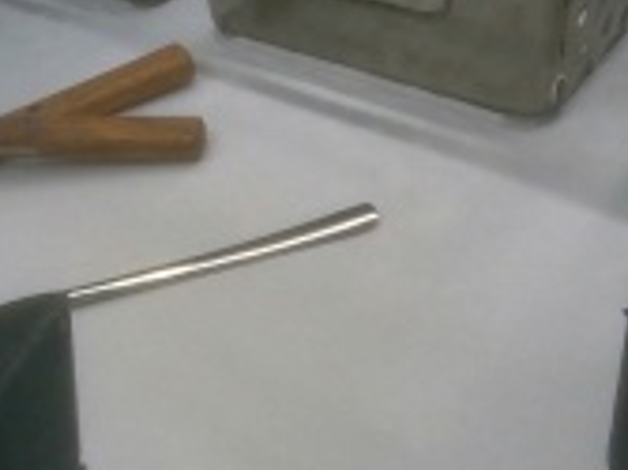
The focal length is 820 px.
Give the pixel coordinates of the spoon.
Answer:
(137,283)

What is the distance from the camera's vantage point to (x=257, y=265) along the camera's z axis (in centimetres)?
24.3

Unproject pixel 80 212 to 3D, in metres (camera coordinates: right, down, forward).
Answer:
(-0.079, -0.007, 0.271)

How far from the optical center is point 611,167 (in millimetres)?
252

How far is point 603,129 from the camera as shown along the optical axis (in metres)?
0.27

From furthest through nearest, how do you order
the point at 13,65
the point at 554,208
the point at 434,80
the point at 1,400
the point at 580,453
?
1. the point at 13,65
2. the point at 434,80
3. the point at 554,208
4. the point at 580,453
5. the point at 1,400

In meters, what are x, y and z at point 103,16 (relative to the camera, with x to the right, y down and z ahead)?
(-0.095, -0.097, 0.368)

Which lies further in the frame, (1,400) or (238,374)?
(238,374)

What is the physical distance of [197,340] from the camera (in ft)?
0.74

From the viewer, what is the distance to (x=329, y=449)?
194mm

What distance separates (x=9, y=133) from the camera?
0.924 ft

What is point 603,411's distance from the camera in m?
0.19

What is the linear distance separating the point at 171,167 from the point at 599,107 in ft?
0.47

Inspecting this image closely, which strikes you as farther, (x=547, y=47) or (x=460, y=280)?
(x=547, y=47)

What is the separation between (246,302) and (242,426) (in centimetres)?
4.2

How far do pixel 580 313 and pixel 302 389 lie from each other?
0.07m

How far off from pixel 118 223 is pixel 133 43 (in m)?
0.11

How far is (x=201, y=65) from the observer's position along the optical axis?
32.7cm
